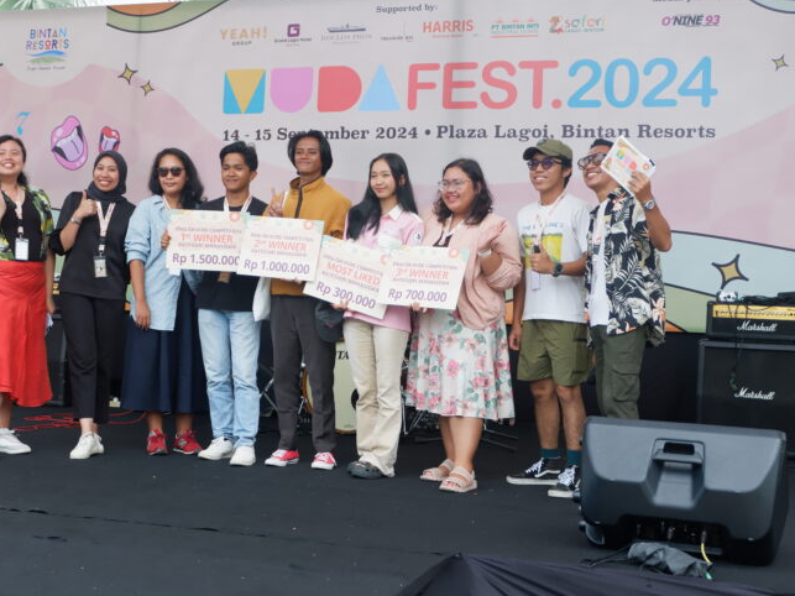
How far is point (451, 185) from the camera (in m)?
6.436
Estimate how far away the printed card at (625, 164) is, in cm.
622.0
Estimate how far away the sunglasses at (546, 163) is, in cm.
648.0
